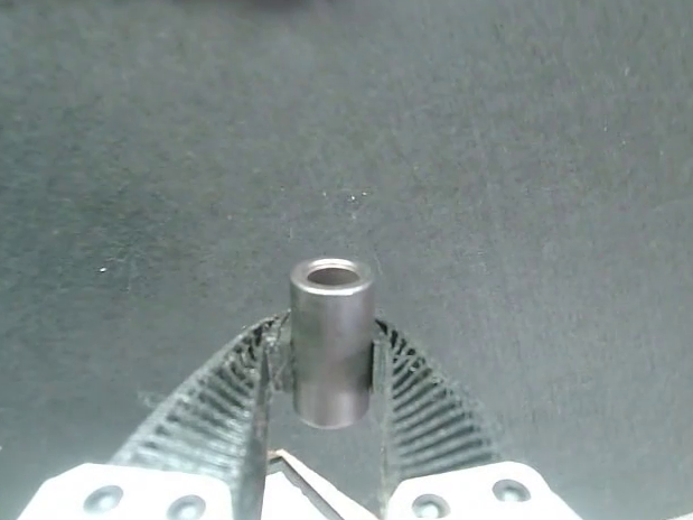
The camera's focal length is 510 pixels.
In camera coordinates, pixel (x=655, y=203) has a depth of 250 mm.
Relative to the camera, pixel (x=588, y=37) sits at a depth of 241 mm.
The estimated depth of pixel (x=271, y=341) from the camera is 119 mm.
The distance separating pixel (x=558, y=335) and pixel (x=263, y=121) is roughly 171 mm.
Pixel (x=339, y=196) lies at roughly 228 mm from the camera.
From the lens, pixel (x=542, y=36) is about 238 mm away.
